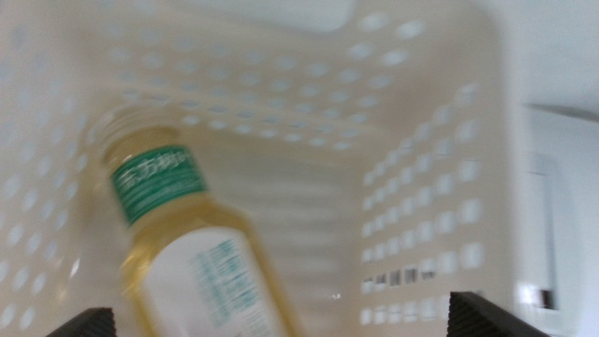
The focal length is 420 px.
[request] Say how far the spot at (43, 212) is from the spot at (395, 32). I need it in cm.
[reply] 18.4 cm
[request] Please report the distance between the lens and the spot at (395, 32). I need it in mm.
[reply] 185 mm
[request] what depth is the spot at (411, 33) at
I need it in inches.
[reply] 7.3 in
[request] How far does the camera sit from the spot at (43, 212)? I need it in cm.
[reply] 20.5 cm
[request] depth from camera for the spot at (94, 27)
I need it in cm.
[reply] 19.3 cm
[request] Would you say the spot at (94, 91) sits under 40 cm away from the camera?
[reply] yes
